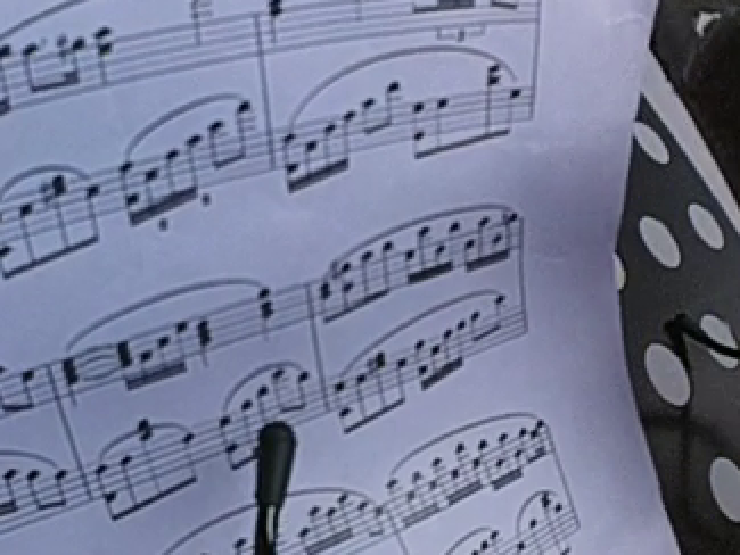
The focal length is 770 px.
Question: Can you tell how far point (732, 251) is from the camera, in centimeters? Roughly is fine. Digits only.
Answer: 30

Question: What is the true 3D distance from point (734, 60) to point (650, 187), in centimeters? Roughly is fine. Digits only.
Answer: 20

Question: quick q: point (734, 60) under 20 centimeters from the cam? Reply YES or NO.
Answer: YES.

